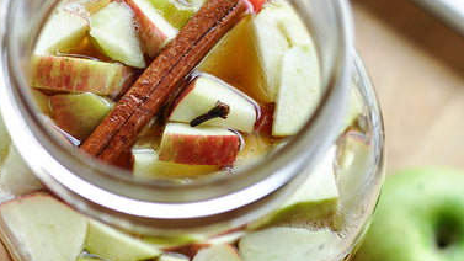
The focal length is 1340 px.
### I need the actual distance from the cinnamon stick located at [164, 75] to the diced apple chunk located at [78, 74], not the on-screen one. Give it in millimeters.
Around 25 millimetres, point to point.

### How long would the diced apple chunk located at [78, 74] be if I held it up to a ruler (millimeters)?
Estimated 26 millimetres.

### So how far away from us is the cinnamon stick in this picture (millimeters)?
Roughly 384 millimetres from the viewpoint.

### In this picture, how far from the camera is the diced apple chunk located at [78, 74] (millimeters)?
Close to 382 millimetres.

